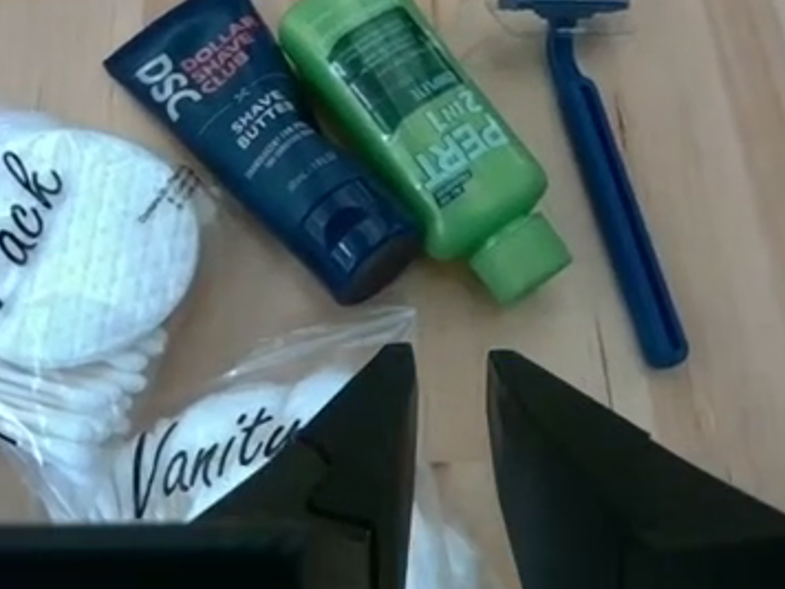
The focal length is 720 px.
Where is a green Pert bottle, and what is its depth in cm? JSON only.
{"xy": [426, 126], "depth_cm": 18.0}
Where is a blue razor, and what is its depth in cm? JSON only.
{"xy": [603, 179], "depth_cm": 19.9}
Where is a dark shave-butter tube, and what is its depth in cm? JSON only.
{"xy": [263, 135], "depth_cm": 17.8}
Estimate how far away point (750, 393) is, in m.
0.19
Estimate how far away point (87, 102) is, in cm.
20.1
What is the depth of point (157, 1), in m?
0.21
